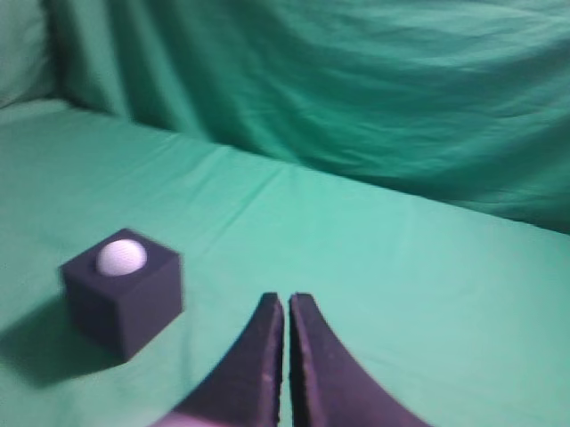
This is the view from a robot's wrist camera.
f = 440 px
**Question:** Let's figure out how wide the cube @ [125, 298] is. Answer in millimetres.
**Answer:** Close to 117 millimetres.

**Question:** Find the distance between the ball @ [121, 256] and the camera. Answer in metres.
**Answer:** 0.413 metres from the camera.

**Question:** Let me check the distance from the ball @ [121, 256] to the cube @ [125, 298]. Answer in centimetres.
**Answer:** Best guess: 4.4 centimetres.

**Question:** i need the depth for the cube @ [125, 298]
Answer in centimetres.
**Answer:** I'd estimate 38.9 centimetres.

